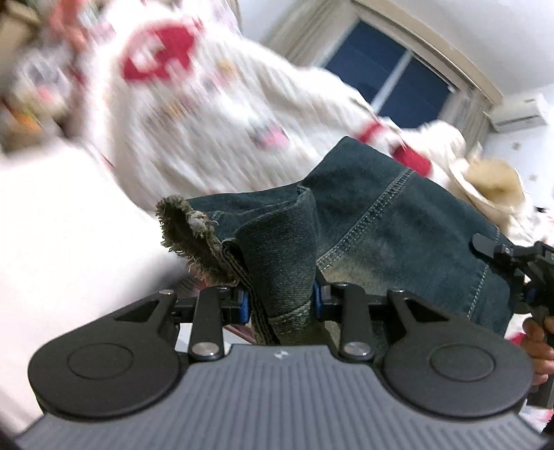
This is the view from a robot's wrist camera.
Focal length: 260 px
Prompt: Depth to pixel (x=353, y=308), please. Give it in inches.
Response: Looks like 3.2 in.

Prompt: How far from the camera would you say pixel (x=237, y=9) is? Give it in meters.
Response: The depth is 1.156 m.

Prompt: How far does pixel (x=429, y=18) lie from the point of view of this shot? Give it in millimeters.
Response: About 1550 mm from the camera.

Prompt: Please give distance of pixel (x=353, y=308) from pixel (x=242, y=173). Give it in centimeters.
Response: They're about 43.3 cm apart.

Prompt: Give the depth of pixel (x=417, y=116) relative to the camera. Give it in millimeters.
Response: It's 2052 mm away.

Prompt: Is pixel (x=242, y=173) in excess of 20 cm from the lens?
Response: Yes

